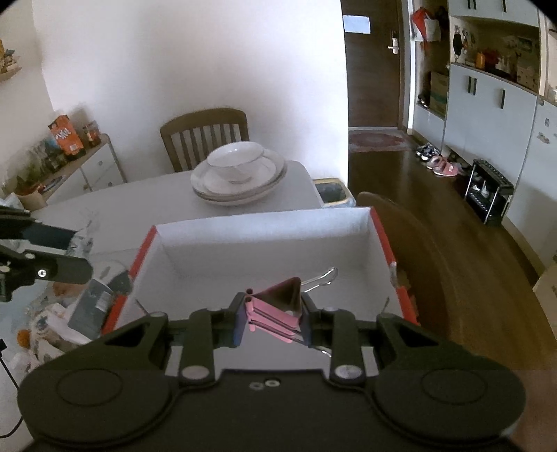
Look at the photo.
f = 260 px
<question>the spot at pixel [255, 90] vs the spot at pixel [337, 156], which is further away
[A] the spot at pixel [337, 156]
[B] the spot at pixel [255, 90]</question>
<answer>A</answer>
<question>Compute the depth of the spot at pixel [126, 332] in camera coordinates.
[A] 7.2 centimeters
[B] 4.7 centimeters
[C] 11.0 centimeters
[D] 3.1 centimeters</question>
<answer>A</answer>
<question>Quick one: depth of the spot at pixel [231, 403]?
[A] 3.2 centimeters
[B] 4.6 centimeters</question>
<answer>B</answer>
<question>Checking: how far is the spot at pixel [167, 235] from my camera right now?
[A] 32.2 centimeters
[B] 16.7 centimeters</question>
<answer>A</answer>
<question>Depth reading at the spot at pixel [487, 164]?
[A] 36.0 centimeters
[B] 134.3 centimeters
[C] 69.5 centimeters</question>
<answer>B</answer>
